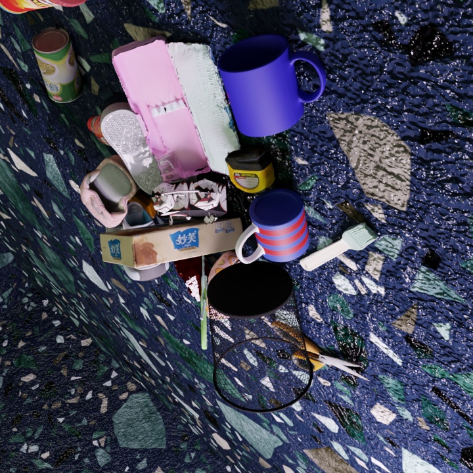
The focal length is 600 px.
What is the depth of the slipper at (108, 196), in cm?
117.8
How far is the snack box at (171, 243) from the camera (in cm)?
104.7
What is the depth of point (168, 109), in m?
0.85
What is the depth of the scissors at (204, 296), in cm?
104.8
